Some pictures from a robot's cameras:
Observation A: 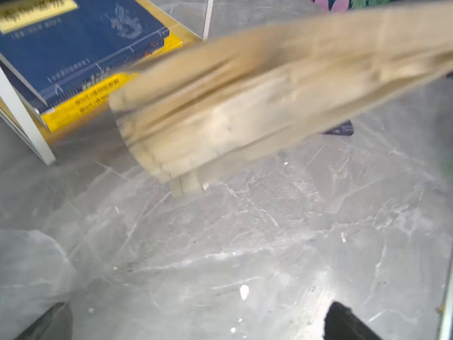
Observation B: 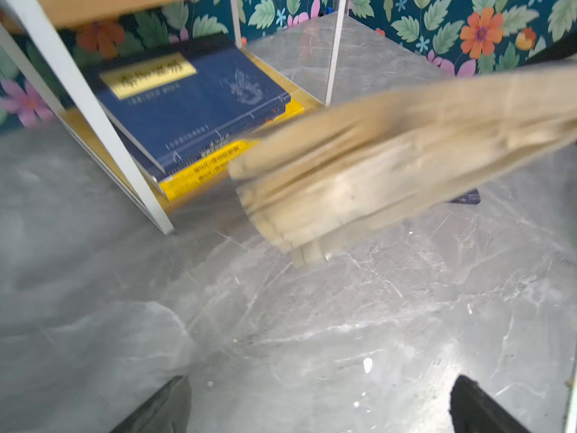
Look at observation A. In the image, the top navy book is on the left.
